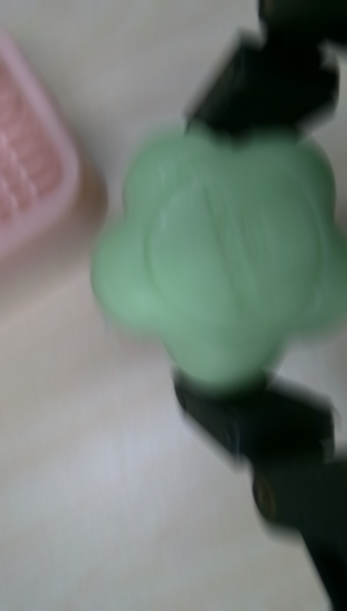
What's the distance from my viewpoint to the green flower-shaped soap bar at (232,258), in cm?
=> 6.9 cm.
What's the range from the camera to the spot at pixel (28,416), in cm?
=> 15.8 cm.
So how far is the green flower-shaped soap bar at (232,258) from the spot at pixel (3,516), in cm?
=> 17.2 cm.
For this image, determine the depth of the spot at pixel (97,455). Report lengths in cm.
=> 15.7 cm.
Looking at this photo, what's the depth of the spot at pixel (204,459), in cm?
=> 15.6 cm.
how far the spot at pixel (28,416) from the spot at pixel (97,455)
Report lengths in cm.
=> 3.9 cm.
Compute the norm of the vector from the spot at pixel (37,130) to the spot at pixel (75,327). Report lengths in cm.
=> 9.6 cm.
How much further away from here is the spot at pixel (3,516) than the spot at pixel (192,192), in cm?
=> 9.1 cm.
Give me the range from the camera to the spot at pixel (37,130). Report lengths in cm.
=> 15.5 cm.
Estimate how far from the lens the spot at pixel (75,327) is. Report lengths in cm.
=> 15.7 cm.
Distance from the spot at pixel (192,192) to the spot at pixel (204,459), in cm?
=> 13.1 cm.
